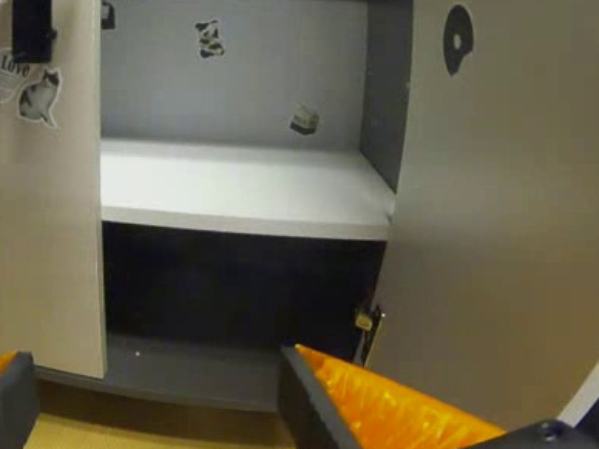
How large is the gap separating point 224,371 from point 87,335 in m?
0.168

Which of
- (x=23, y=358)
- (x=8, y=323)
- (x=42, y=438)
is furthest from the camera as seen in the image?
(x=42, y=438)

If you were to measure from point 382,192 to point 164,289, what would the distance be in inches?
11.98

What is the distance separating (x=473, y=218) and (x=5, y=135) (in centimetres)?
27.3

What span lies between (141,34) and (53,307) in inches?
15.28

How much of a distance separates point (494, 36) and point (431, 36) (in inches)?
3.42

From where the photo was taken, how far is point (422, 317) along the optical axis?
0.284 metres

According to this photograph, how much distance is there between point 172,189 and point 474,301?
0.266 m

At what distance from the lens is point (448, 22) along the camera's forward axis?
247mm

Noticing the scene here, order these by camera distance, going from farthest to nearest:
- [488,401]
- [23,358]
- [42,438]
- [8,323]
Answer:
[42,438], [8,323], [488,401], [23,358]

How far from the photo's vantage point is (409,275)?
1.032ft

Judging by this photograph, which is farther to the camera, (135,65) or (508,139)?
(135,65)

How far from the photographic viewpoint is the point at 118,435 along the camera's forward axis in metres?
0.471

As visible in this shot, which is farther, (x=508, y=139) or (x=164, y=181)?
(x=164, y=181)

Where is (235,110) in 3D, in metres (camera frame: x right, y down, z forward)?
(-0.075, -0.155, 0.574)

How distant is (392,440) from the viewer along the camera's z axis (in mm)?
107

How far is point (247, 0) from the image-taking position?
51.9cm

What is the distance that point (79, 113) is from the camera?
0.838 ft

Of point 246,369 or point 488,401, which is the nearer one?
point 488,401

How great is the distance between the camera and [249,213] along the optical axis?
14.25 inches

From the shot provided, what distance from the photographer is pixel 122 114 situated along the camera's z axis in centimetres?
56.6

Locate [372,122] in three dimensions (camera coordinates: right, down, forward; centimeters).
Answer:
(8.3, -12.0, 52.3)

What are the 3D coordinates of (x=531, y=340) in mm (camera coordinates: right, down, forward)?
(89, 51, 165)
